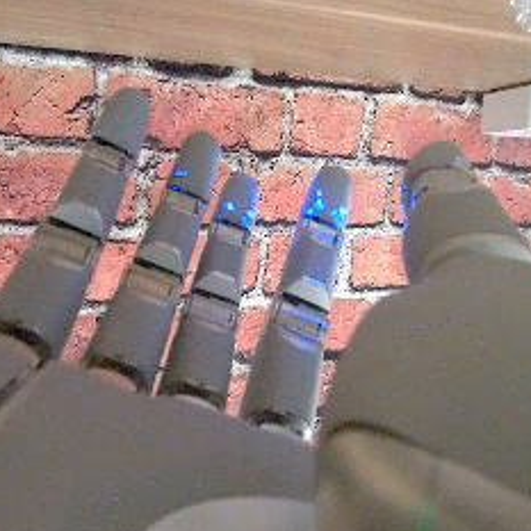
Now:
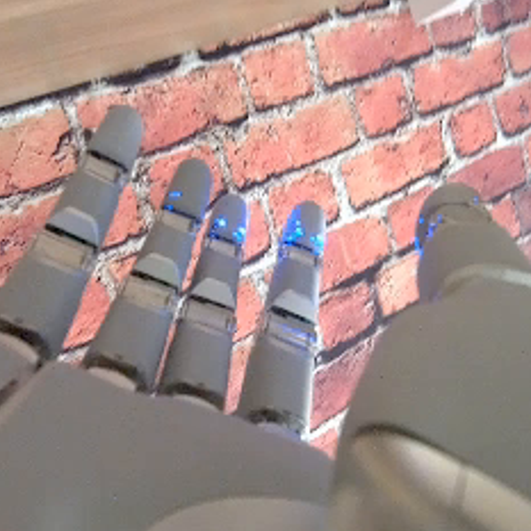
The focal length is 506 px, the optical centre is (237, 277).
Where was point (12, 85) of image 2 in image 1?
[51, 31]
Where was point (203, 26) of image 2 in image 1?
[267, 50]
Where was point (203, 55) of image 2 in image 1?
[257, 76]
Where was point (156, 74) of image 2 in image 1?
[201, 75]
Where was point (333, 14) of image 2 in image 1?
[405, 90]
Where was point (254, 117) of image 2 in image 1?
[285, 157]
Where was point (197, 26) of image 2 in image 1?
[260, 48]
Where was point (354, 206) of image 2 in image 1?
[352, 284]
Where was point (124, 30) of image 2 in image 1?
[171, 23]
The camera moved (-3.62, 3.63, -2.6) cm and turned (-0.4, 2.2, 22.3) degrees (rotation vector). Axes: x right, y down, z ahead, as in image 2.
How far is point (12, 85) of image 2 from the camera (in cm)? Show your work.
In image 1: (51, 31)
Lens distortion: small, but non-square pixels can throw off triangulation
Depth ≈ 39.8 cm
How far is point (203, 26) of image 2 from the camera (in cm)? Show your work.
In image 1: (267, 50)
Lens distortion: small, but non-square pixels can throw off triangulation
Depth ≈ 45.6 cm
